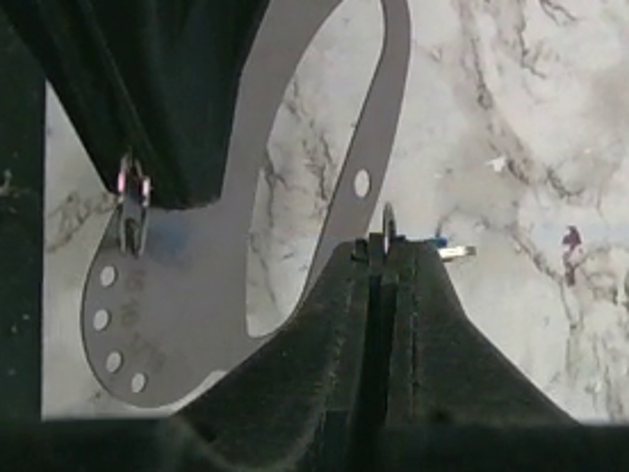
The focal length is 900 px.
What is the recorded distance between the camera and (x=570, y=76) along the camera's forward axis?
0.379 meters

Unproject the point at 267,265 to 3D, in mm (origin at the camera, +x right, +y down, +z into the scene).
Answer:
(-17, 11, 342)

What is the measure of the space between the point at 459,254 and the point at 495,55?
0.087 meters

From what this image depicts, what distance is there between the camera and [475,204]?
36.5 centimetres

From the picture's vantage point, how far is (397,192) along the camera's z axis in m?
0.357

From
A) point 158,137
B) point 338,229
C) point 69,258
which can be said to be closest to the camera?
point 158,137

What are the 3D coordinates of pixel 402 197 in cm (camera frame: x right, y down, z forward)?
(3.5, -1.6, 35.7)

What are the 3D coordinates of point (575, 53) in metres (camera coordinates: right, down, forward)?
(0.115, -0.080, 0.381)

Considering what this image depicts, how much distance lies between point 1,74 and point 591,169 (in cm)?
23.9

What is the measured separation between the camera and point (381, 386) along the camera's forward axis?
88mm

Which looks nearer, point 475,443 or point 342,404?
point 475,443

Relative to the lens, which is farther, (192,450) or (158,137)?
(158,137)

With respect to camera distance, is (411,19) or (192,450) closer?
(192,450)

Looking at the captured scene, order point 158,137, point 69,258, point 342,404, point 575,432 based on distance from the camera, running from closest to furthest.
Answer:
point 575,432 < point 342,404 < point 158,137 < point 69,258

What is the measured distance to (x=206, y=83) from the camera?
0.603ft

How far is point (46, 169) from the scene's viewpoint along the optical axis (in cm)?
32.8

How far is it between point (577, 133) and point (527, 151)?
26mm

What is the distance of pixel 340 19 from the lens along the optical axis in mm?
356

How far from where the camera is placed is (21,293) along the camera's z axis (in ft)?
1.081

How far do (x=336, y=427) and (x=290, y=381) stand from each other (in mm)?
13

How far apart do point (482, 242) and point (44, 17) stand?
0.239 metres

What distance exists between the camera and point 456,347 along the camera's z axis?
3.76 inches
